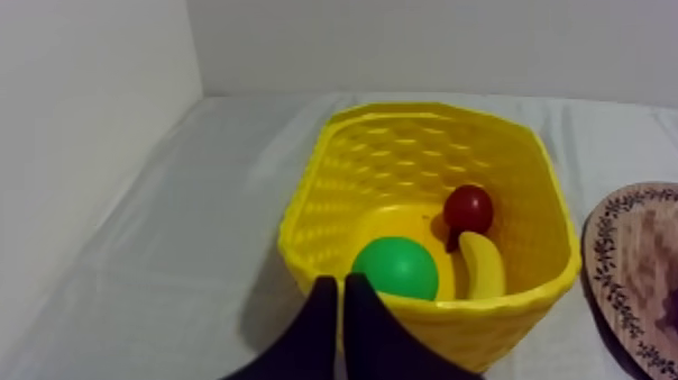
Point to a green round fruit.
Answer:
[399, 268]

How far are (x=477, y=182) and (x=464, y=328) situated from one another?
213 millimetres

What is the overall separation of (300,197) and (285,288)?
0.101 meters

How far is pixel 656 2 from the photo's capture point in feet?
1.615

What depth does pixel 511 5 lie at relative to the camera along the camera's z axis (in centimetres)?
55.8

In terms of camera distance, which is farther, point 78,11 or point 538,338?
point 78,11

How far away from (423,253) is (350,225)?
96 millimetres

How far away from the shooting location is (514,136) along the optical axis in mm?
353

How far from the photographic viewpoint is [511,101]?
60.9 cm

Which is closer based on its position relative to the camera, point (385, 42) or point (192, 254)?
point (192, 254)

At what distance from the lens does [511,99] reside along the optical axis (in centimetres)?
61.3

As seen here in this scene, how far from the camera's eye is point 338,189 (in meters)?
0.386

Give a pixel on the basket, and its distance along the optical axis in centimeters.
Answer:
[436, 115], 39.3 centimeters

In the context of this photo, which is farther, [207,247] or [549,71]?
[549,71]

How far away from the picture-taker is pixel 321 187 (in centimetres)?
35.5

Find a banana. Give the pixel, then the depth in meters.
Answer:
(483,265), 0.339 meters

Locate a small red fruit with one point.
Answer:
[468,208]

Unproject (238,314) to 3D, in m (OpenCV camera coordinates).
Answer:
(-0.086, 0.106, 0.355)

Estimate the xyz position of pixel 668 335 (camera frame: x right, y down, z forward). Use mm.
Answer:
(270, 118, 264)

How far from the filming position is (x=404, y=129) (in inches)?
15.92

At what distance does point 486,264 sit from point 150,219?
36.7 centimetres
